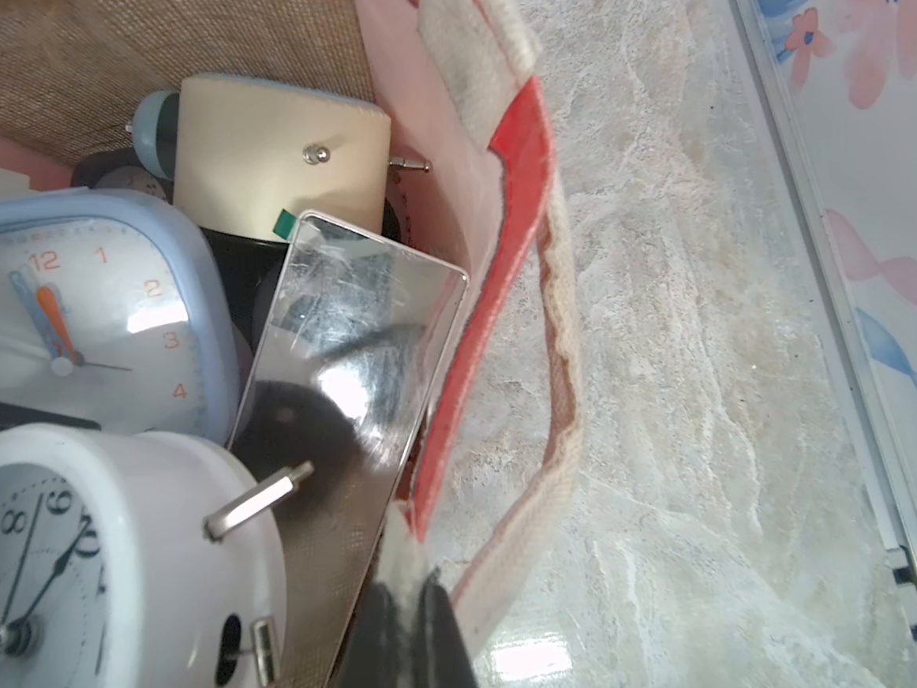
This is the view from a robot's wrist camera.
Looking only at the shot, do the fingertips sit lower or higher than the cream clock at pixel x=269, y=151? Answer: Lower.
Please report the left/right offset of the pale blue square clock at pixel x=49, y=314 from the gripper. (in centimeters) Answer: Left 13.0cm.
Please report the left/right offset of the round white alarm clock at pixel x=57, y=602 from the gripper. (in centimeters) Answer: Left 8.2cm.
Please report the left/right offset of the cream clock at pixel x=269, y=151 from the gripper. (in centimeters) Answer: Left 6.1cm.
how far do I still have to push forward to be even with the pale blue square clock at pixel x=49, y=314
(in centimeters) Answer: Approximately 9.8cm.
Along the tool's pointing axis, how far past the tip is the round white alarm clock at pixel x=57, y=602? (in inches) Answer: Approximately 0.6in.
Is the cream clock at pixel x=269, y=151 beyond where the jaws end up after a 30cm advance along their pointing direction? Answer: No.
